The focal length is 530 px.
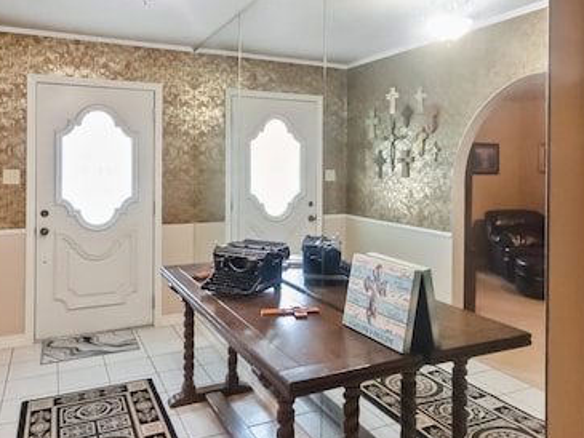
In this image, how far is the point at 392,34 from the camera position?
8.16ft

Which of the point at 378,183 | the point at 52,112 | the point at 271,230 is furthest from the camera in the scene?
the point at 52,112

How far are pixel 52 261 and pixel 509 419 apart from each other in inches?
144

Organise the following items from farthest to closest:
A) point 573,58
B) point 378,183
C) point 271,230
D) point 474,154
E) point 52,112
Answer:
point 52,112 → point 271,230 → point 378,183 → point 474,154 → point 573,58

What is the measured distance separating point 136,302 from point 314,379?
3372 mm

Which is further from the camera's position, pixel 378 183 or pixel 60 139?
pixel 60 139

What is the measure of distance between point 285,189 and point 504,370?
201 centimetres

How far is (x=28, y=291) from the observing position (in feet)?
13.6

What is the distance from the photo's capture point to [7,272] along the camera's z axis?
407cm

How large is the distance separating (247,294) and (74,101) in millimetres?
2723

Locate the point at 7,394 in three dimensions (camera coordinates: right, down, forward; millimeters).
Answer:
(-1745, 1076, 3217)

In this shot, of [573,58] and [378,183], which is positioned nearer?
[573,58]

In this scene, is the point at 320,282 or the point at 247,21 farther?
the point at 247,21

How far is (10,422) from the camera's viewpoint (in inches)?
112

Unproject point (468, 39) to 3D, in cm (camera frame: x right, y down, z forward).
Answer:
(62, -63, 188)

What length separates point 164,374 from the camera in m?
3.52

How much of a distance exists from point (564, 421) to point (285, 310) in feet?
3.46

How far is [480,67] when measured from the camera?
182 centimetres

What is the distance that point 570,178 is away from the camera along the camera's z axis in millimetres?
1372

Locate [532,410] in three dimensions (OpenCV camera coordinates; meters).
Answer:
(0.70, 0.56, 1.51)

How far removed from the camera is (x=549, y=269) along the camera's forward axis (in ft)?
4.52

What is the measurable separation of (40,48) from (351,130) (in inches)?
111

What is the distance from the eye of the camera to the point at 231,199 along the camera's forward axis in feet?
13.5
